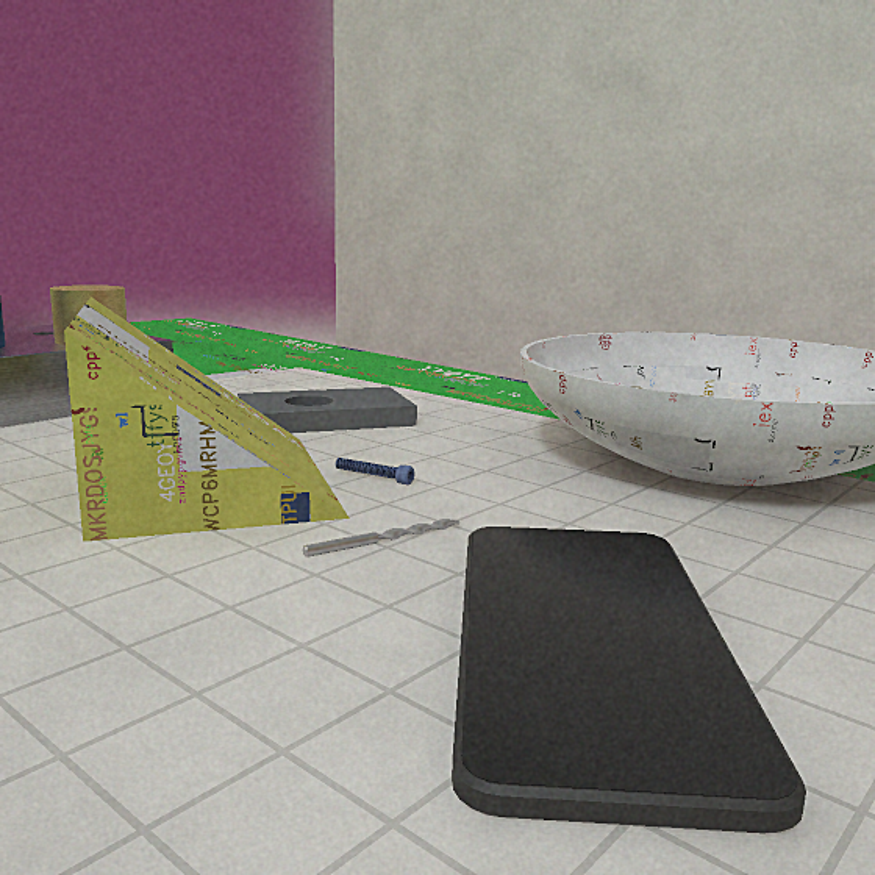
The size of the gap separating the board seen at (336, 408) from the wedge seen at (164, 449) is 16 mm.
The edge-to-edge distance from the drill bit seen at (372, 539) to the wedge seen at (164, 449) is 28 mm.
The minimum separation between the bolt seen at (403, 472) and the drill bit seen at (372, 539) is 55 mm.
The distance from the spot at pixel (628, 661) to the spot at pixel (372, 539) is 127 mm.
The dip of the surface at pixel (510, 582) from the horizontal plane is 0°.
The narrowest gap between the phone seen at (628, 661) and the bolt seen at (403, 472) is 79 mm.
